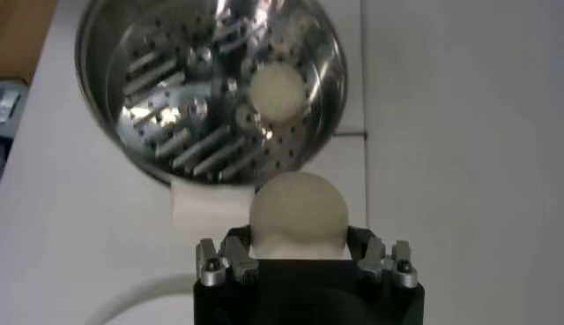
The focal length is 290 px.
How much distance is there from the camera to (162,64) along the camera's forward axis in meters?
0.380

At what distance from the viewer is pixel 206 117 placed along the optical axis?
37.6 centimetres

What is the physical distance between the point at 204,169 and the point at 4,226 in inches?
12.49

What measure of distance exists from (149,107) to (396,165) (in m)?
0.387

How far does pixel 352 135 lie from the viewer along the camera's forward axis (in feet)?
1.929

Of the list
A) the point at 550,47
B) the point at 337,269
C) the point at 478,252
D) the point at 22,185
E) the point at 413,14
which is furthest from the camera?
the point at 413,14

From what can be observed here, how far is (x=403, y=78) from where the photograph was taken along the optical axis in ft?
1.674

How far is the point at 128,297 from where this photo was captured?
426 millimetres

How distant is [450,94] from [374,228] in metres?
0.258

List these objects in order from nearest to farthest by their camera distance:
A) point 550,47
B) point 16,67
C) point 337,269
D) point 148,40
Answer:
1. point 337,269
2. point 550,47
3. point 148,40
4. point 16,67

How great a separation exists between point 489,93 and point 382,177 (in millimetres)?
222

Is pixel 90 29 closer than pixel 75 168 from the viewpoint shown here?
Yes

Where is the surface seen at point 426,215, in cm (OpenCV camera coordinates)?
(19.9, 7.2, 40.3)

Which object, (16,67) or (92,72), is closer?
(92,72)

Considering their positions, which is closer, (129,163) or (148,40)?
(148,40)

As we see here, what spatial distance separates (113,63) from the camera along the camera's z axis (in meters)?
0.357

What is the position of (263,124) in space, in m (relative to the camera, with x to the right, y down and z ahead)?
(-0.030, -0.054, 0.392)

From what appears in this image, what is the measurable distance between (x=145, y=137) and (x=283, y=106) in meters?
0.173

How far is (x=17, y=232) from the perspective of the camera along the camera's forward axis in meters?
0.413

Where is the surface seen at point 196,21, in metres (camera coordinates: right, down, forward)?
(-0.125, -0.200, 0.406)

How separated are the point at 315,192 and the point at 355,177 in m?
0.351

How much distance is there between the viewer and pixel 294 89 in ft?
1.197

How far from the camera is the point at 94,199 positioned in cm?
44.7
